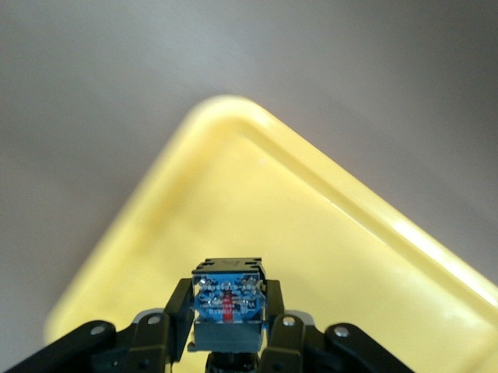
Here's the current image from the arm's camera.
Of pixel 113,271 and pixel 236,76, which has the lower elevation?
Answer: pixel 236,76
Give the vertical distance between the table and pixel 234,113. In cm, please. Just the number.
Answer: 2.5
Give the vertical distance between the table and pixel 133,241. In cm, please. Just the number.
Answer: 1.7
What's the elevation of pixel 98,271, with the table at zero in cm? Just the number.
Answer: 1.7
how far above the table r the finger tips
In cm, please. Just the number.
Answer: 9.4
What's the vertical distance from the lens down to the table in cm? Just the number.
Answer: 24.9
